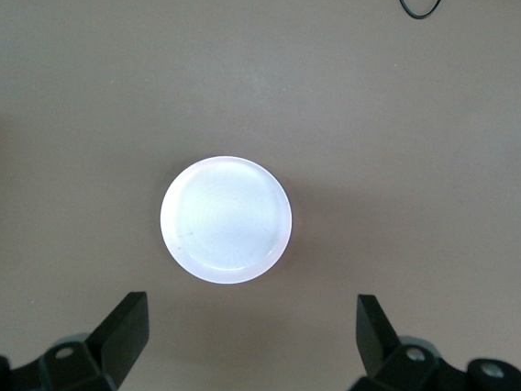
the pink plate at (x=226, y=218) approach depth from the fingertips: 34.8 centimetres
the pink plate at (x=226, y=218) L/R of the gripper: Left
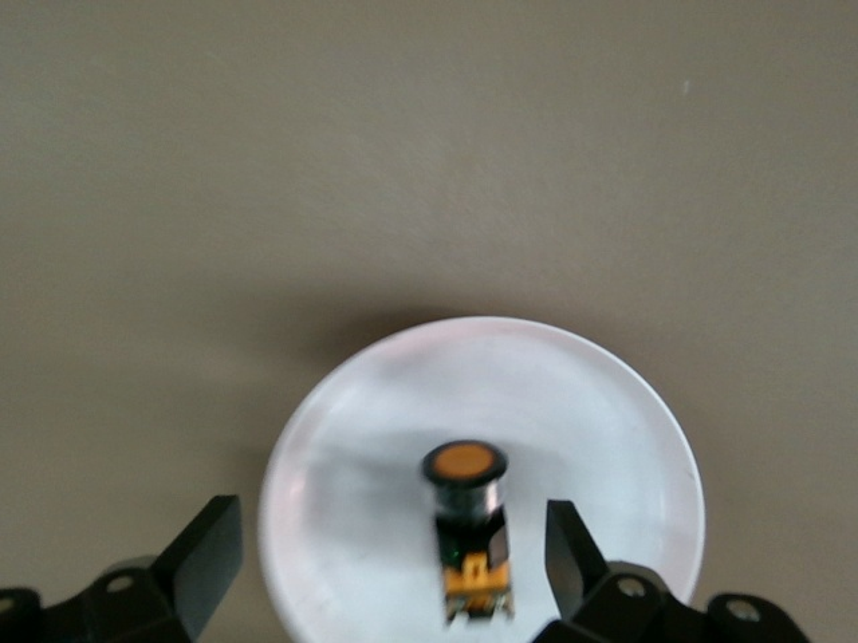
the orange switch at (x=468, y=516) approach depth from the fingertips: 2.9 centimetres
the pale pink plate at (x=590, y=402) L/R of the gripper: Right
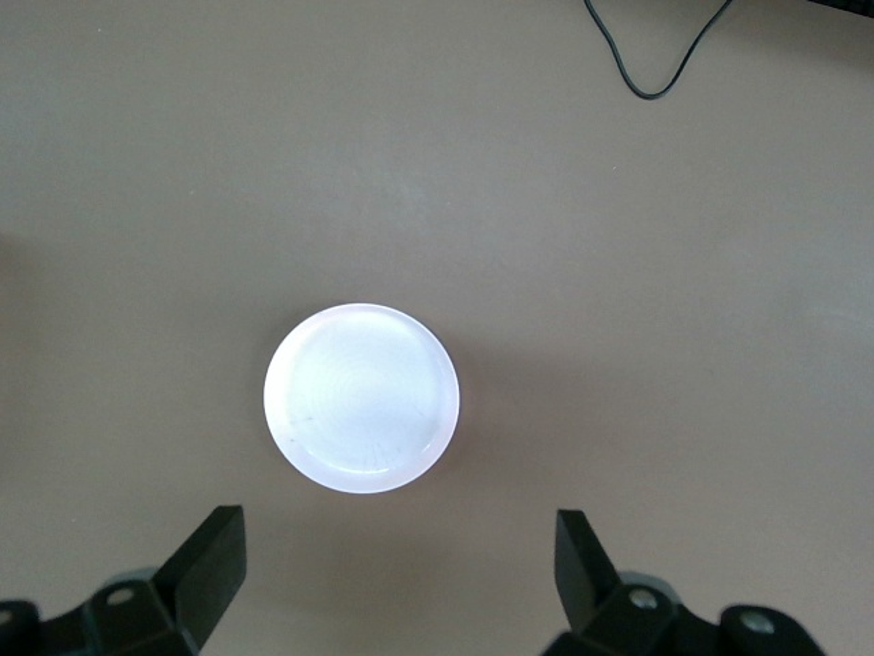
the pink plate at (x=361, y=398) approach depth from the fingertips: 34.7 centimetres
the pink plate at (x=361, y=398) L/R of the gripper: Left
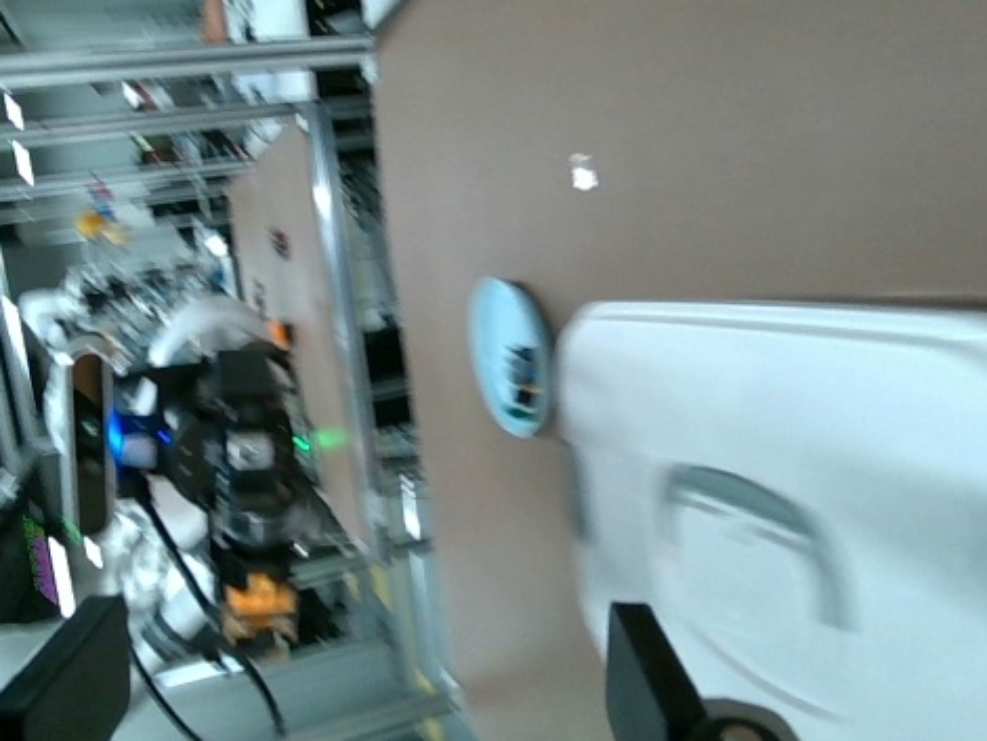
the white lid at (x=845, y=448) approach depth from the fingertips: 11.6 centimetres
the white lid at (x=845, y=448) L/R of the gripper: Right
